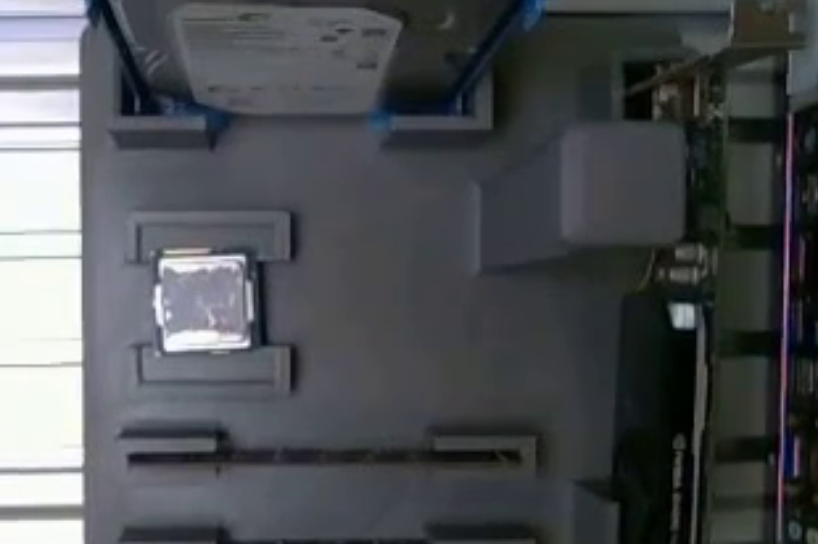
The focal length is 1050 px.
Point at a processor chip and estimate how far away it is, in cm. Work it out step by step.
Location: (204, 289)
Edges: (154, 303), (254, 303)
Size in pixels = 254 − 154 = 100 px
Physical size ≈ 3.5 cm
Depth = focal length × physical size / size in pixels = 1050 × 3.5 / 100 = 36.8 cm
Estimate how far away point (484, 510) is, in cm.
37.9
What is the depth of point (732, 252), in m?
0.386
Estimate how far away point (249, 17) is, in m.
0.261
